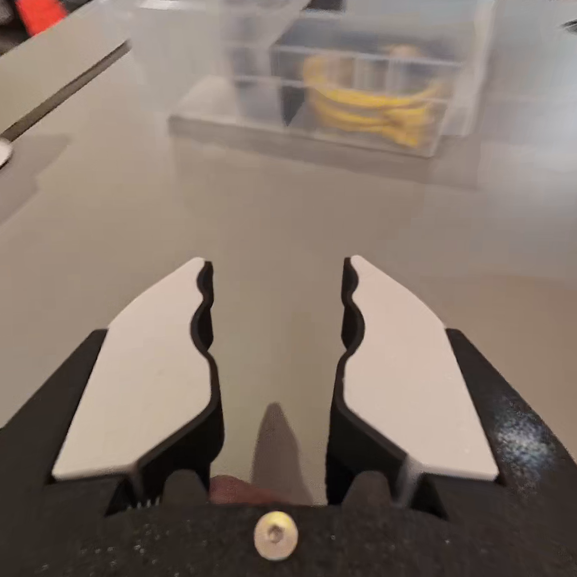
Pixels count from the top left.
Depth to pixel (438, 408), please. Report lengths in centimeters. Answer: Pixel (438, 408) sits 7.2 centimeters from the camera.
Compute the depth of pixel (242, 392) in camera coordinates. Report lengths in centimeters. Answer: Pixel (242, 392) appears at a camera distance of 20.0 centimeters.
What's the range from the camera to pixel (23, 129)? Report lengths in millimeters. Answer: Pixel (23, 129) has a depth from the camera of 372 millimeters.
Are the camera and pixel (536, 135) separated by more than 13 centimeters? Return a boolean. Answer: true
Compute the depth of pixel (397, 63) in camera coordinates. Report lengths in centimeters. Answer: Pixel (397, 63) sits 24.2 centimeters from the camera.
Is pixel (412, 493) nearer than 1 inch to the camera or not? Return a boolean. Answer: false
